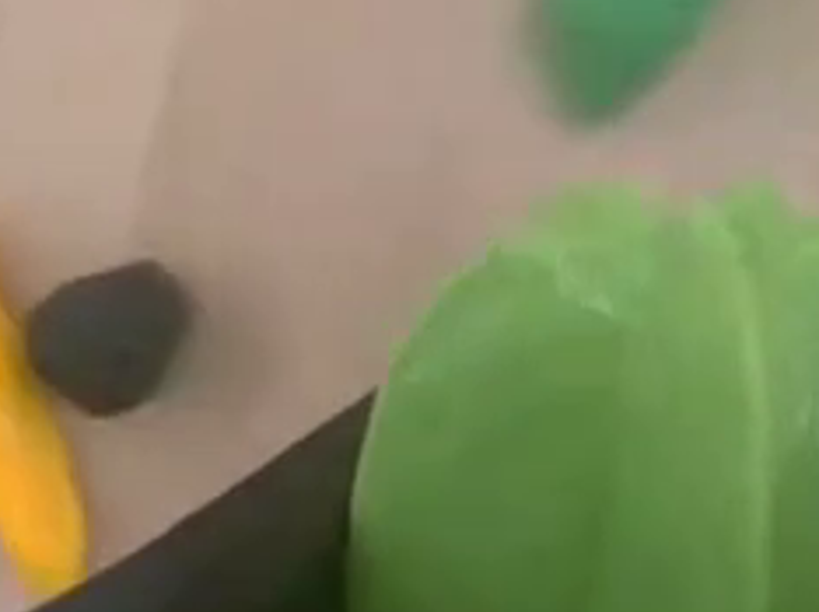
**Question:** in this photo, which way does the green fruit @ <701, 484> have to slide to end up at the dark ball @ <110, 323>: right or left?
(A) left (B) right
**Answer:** A

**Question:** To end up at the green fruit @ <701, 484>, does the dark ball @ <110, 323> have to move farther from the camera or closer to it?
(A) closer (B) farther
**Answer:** A

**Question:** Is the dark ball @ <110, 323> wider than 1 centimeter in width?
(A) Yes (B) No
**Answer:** A

